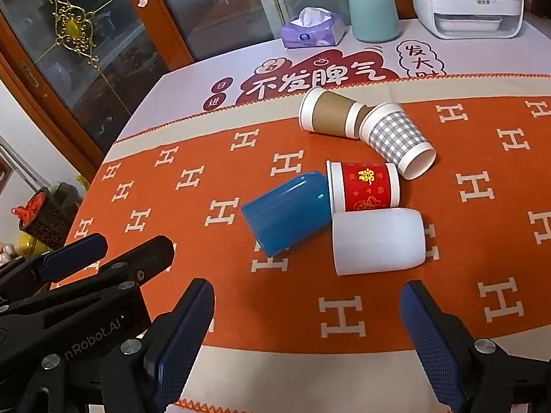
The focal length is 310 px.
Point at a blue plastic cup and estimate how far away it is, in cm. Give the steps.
Position in the image: (286, 210)
Edges: (253, 233), (328, 193)
Size in pixels = √((328 − 253)² + (233 − 193)²) = 85 px
Actual size ≈ 9.6 cm
Depth = focal length × actual size / size in pixels = 310 × 9.6 / 85 = 35.0 cm
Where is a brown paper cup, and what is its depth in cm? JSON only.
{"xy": [331, 112], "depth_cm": 42.1}
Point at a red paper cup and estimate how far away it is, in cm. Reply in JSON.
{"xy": [366, 186], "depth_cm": 32.8}
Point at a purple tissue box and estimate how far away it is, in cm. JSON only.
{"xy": [313, 32], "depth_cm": 63.1}
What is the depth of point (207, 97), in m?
0.655
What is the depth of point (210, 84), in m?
0.693
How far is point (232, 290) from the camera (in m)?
0.358
